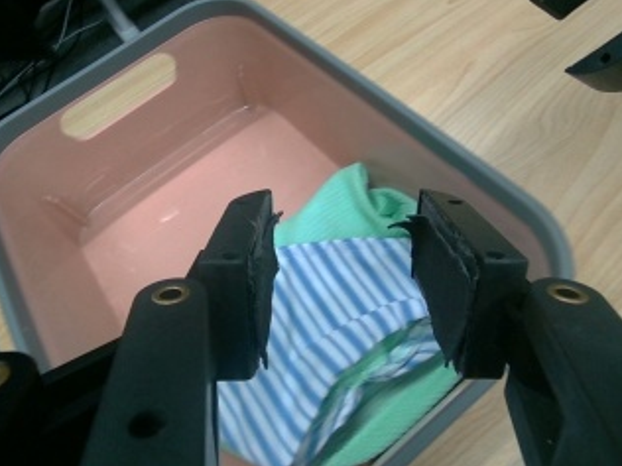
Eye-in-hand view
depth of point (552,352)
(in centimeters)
I'd estimate 6.2 cm.
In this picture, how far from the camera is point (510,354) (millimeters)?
Estimated at 79 mm.
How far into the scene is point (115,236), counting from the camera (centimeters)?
About 29.9 cm from the camera.
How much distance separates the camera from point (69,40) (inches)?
Depth: 65.3 in.
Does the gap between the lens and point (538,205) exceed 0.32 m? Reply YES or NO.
NO
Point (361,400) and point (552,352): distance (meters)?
Around 0.162 m, point to point.
